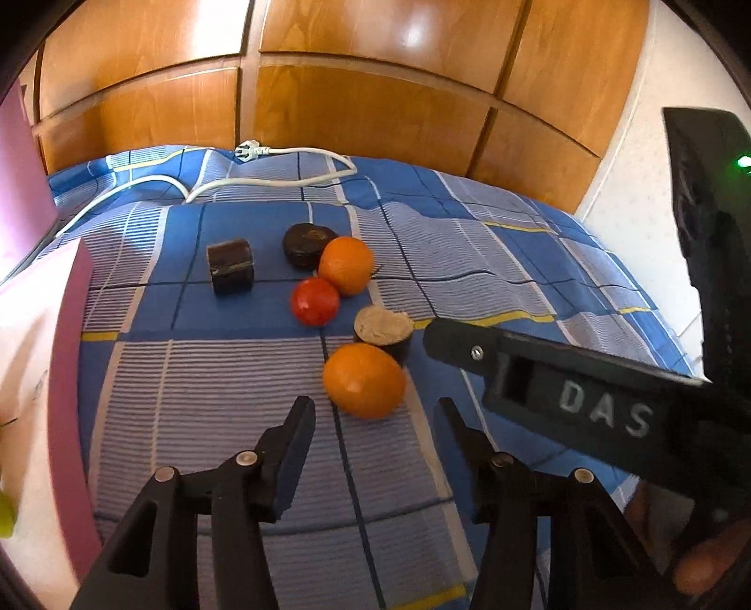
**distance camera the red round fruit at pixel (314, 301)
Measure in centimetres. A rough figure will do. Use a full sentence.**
The z-distance from the camera to the red round fruit at pixel (314, 301) is 16 centimetres.

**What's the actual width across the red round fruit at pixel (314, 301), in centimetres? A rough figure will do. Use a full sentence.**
To fit around the red round fruit at pixel (314, 301), the fingers should spread 3 centimetres.

